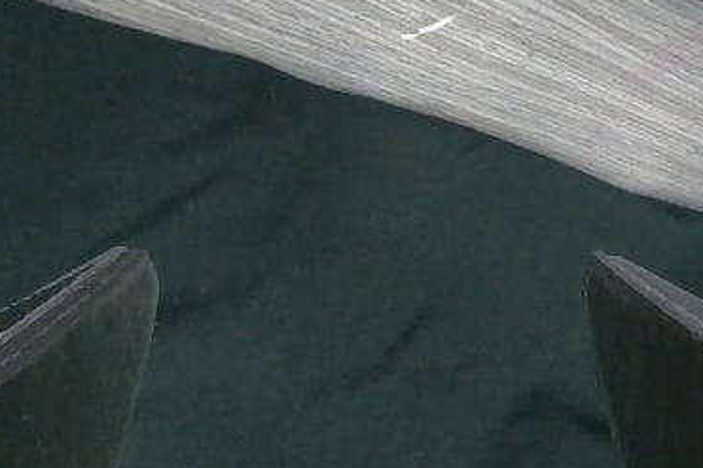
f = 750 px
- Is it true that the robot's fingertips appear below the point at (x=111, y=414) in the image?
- No.
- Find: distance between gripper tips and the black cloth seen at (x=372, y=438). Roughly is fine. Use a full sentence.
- The gap from the gripper tips to the black cloth seen at (x=372, y=438) is around 16 centimeters.
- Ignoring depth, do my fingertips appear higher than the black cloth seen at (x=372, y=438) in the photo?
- Yes.
